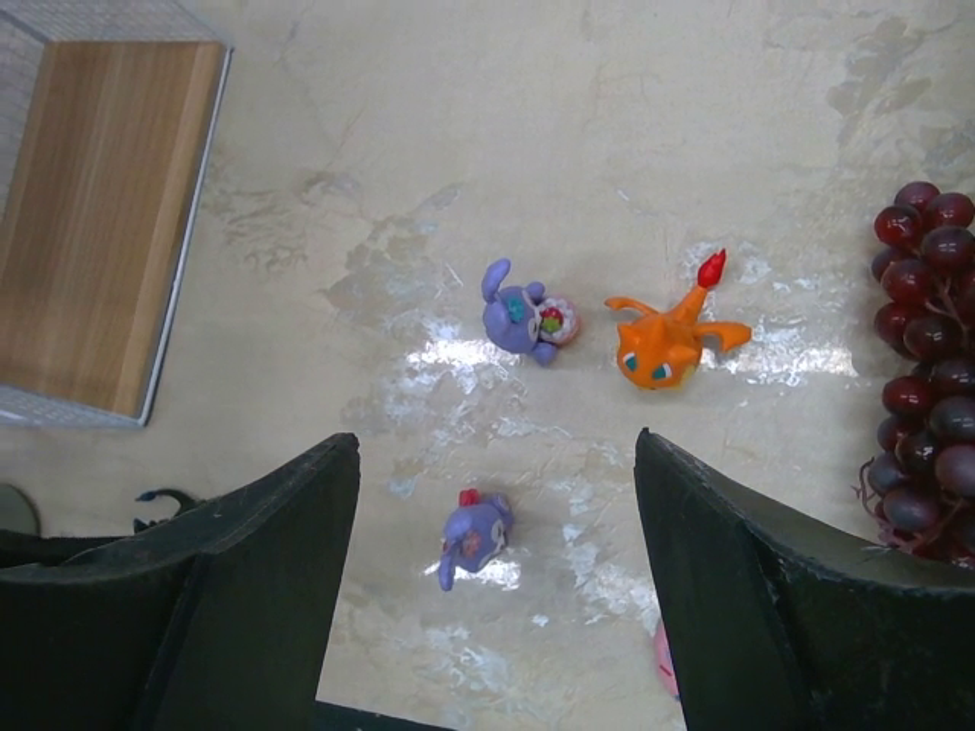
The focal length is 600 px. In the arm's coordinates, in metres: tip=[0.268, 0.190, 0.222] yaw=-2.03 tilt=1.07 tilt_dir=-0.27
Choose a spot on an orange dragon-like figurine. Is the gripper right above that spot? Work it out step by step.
Orange dragon-like figurine: at (666, 343)
Spot straight below the gripper: (612, 463)
Gap right in the image ~ 0.036 m
Gap up in the image ~ 0.054 m
Image right, in the arm's axes = (cos(yaw), sin(yaw)) = (cos(-2.03), sin(-2.03)) = (-0.443, -0.896)
Image up, in the arm's axes = (-sin(yaw), cos(yaw)) = (0.896, -0.443)
Move = gap right * image right + gap up * image up = 0.036 * (-0.443, -0.896) + 0.054 * (0.896, -0.443) = (0.032, -0.056) m
New position = tip + move = (0.268, 0.190) + (0.032, -0.056) = (0.300, 0.134) m
Distance to move = sqrt(0.032**2 + (-0.056)**2) = 0.064 m
Lined up (within 0.02 m)? 0.064 >= 0.02, so no
